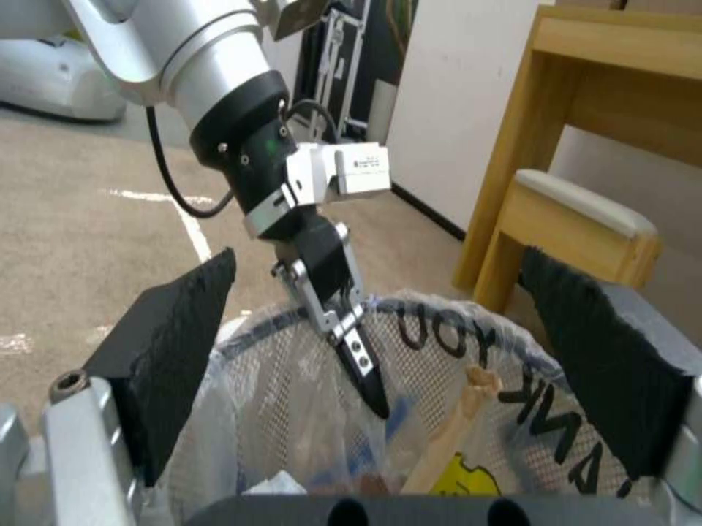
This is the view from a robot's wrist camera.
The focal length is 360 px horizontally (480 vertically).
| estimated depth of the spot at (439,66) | 2.01 metres. |
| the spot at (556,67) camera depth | 1.25 metres. |
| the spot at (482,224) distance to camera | 1.30 metres. |
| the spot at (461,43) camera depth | 1.89 metres. |
